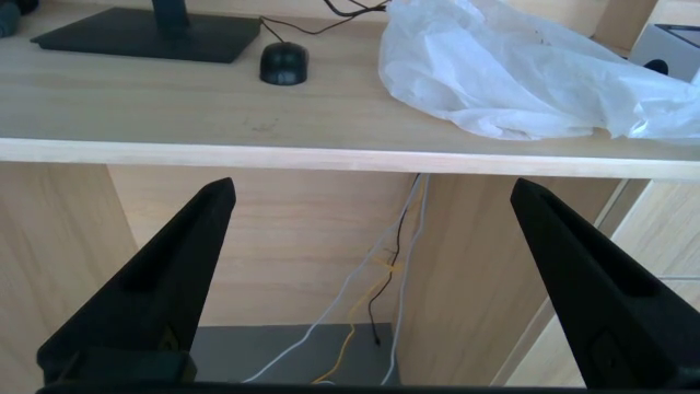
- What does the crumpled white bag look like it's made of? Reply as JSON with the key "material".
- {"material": "plastic"}
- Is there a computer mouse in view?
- Yes, there is.
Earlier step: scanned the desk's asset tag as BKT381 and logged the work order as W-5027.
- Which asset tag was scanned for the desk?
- BKT381
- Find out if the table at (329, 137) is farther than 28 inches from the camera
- No
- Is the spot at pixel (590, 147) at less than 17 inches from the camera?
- Yes
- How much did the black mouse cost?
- Can't tell from the photo.
